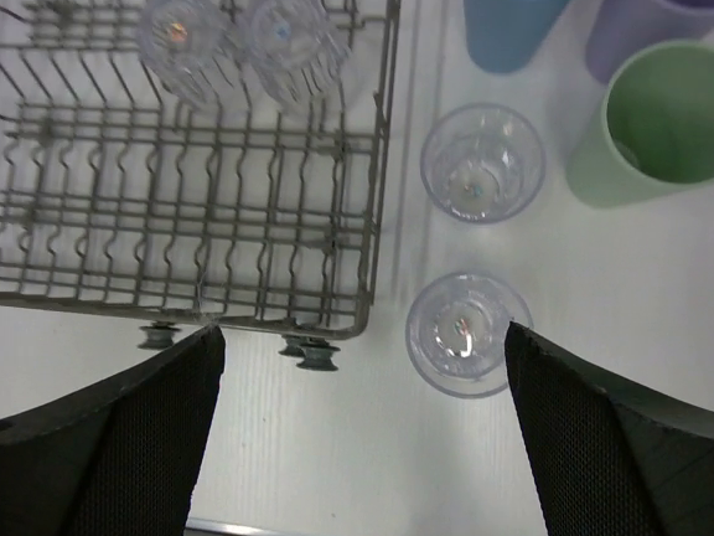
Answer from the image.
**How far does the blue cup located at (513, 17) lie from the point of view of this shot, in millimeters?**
Around 313 mm.

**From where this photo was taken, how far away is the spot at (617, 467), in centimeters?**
Around 8.1 cm.

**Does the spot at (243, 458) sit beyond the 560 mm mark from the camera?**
No.

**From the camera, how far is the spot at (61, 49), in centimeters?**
Around 47.8 cm.

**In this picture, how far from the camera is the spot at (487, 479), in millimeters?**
Around 390 mm.

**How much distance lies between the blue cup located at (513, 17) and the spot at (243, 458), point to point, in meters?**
Around 0.401 m.

